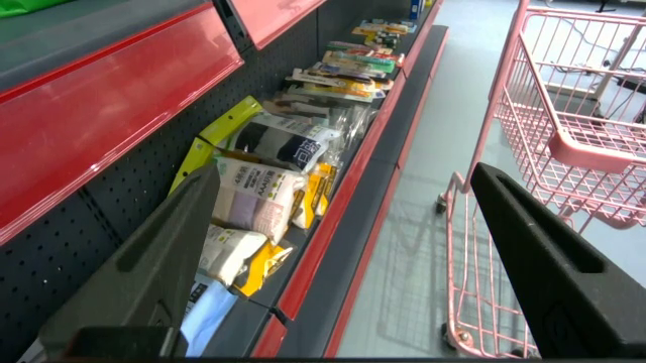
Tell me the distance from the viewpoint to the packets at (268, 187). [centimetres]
From where the picture was taken, the packets at (268, 187) is about 55.9 cm away.

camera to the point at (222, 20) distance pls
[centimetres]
The estimated depth of the point at (222, 20) from the camera is 20.0 cm.

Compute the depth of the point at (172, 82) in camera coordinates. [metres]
Along the camera's viewing axis, the point at (172, 82) is 0.172 m out.

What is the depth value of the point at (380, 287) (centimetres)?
Relative to the camera, the point at (380, 287) sits at a depth of 105.1 cm.

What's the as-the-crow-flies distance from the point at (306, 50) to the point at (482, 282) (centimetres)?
Measured point to point, the point at (306, 50) and the point at (482, 282) are 92.7 cm apart.

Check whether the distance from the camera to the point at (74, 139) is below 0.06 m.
No.

